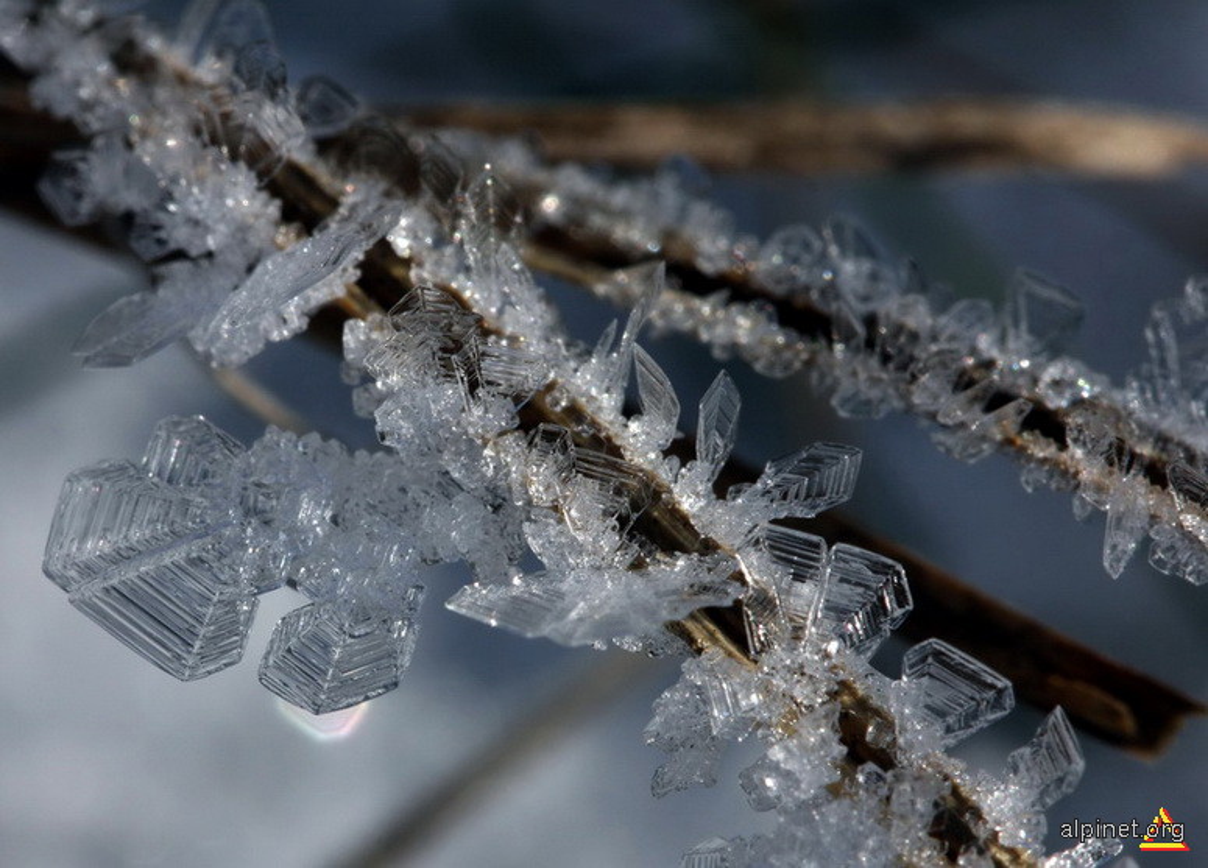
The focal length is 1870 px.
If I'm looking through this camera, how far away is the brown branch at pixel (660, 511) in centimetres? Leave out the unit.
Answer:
5.8
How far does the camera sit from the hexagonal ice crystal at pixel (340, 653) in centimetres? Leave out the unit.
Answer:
5.7
